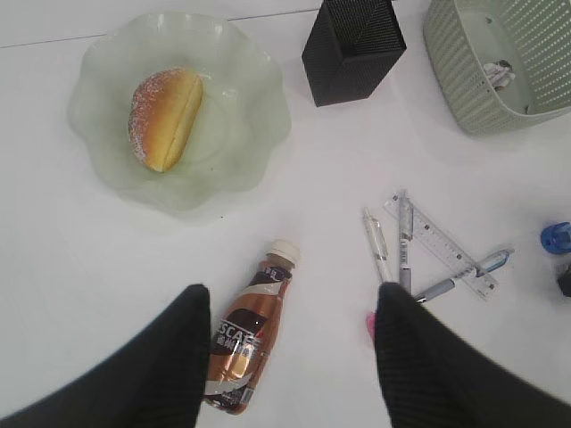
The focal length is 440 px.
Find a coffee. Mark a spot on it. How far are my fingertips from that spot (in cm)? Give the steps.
Where the fingertips would meet: at (294, 314), depth ≈ 12.0 cm
Coffee: at (249, 329), depth ≈ 40.6 cm
Ahead = object depth − fingertip depth = 40.6 − 12.0 = 28.6 cm
Right of the fingertips ≈ -3.7 cm
Down from the fingertips ≈ 8.9 cm
Straight-line distance = √(ahead² + right² + down²) = √(28.6² + (-3.7)² + 8.9²) = 30.2 cm
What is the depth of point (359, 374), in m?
0.469
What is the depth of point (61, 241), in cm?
44.3
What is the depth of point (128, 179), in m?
0.434
